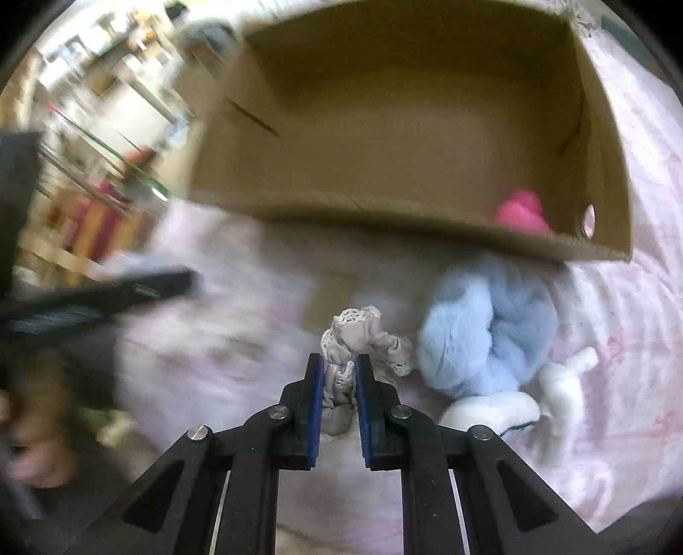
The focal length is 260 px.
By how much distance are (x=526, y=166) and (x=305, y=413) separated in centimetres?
22.4

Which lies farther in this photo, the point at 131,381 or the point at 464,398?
the point at 131,381

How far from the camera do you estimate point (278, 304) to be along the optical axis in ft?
0.639

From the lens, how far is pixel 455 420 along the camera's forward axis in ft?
0.336

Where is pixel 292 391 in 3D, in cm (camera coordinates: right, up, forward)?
(-1.7, -3.6, 9.2)

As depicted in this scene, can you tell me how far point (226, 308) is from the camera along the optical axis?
20.9cm

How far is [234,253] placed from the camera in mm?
222

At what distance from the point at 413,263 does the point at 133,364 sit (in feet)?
0.937

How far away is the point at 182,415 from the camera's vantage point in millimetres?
175

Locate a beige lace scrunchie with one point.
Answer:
(363, 337)

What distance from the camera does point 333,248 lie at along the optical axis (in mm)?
192

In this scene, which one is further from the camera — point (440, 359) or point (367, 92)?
point (367, 92)

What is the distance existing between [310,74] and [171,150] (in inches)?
81.08

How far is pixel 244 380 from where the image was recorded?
0.181 meters

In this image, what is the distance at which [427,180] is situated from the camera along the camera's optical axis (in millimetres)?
181

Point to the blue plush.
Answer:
(487,320)

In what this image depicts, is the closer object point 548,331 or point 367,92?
point 548,331

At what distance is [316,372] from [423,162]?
175 mm

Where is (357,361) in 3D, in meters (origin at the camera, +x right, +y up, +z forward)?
(0.008, -0.028, 0.111)
